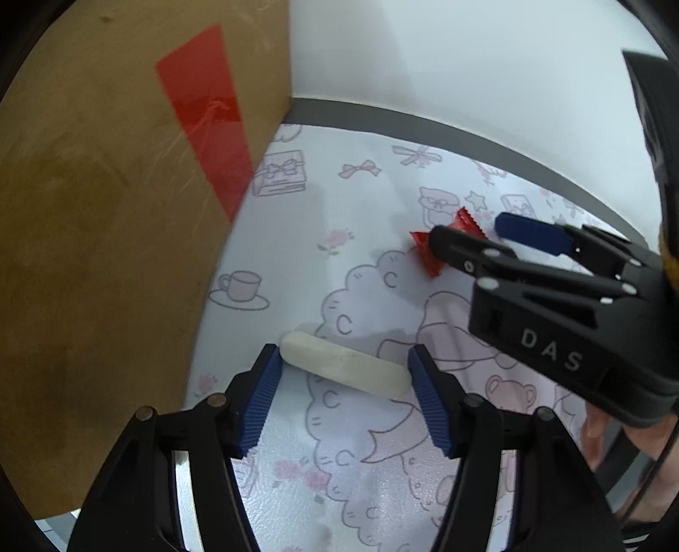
Measured from the camera, the closer of the spot at x=421, y=227 and the spot at x=126, y=250 is the spot at x=126, y=250.
Measured from the camera, the closer of the spot at x=386, y=79 and the spot at x=234, y=87 is the spot at x=234, y=87.
Of the spot at x=513, y=269 and the spot at x=497, y=358, the one in front from the camera's view is the spot at x=513, y=269.
The direct distance between the spot at x=513, y=269 and the spot at x=126, y=250 works out to 13.2 cm.
